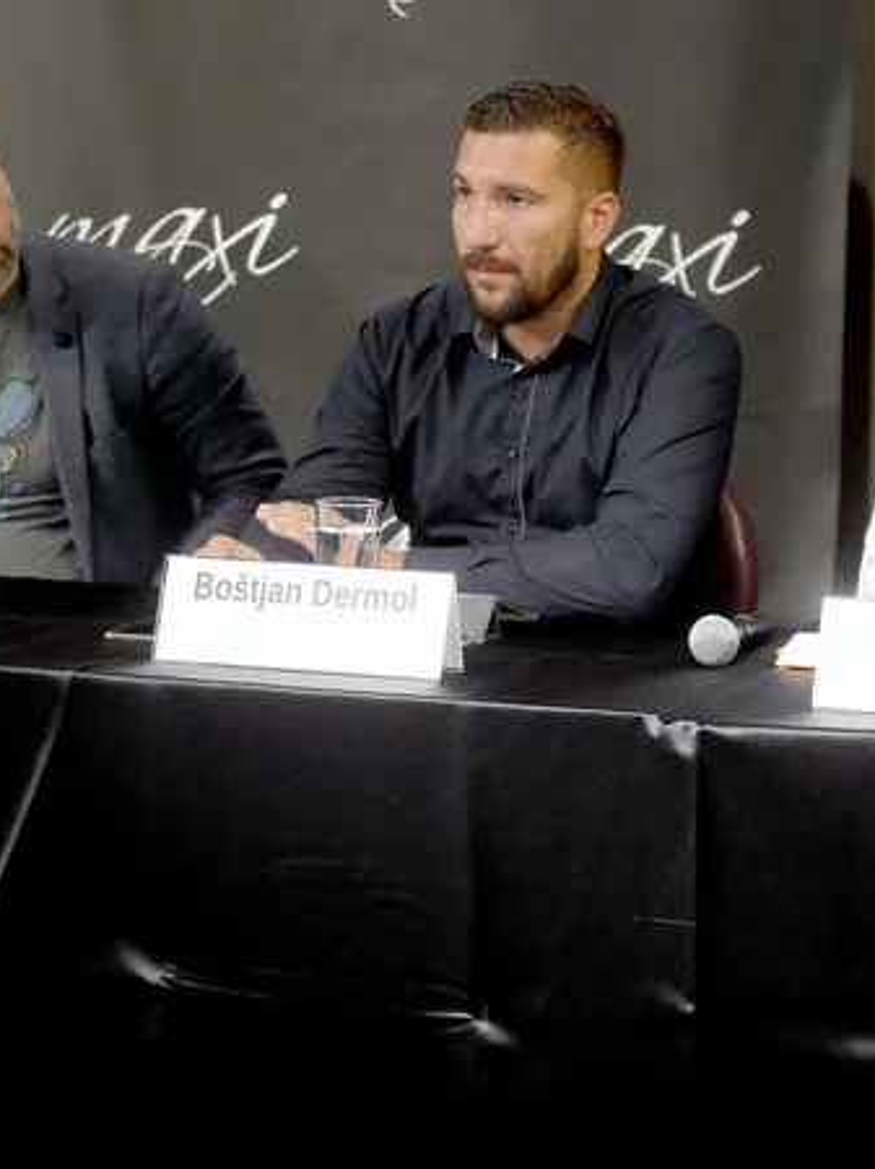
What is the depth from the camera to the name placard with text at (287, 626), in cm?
206.4
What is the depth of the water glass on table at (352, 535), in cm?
226.6
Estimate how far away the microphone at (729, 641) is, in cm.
213.9
